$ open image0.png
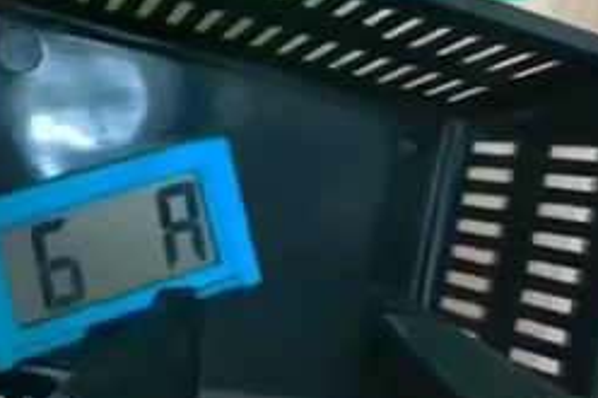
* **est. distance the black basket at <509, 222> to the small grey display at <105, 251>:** 9.8 cm.
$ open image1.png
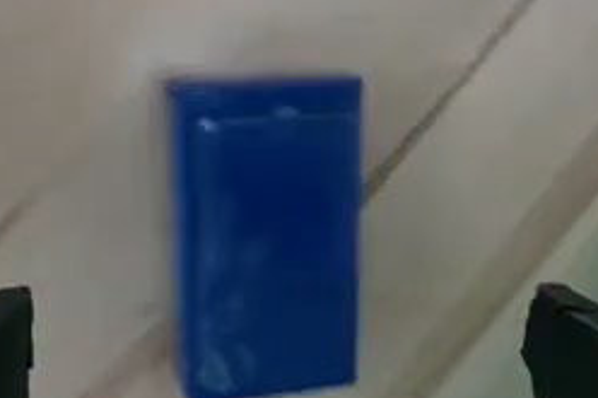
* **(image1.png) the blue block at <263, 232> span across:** 3.5 cm.
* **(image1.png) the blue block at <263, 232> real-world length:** 6.0 cm.
